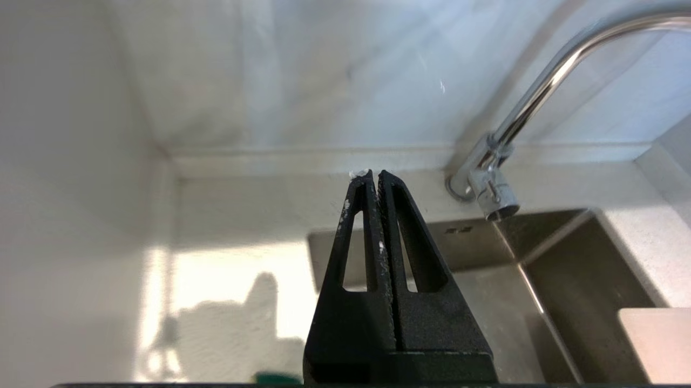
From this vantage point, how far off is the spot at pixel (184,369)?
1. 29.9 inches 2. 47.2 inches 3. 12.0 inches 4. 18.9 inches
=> 3. 12.0 inches
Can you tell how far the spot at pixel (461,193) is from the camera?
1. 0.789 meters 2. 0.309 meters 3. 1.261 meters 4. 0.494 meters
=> 4. 0.494 meters
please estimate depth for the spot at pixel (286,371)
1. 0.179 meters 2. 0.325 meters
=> 2. 0.325 meters
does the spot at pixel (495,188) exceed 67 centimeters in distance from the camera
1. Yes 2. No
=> 2. No
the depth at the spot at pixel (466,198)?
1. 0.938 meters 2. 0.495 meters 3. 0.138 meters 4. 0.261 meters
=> 2. 0.495 meters
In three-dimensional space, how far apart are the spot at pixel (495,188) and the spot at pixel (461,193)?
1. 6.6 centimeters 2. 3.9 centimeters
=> 1. 6.6 centimeters
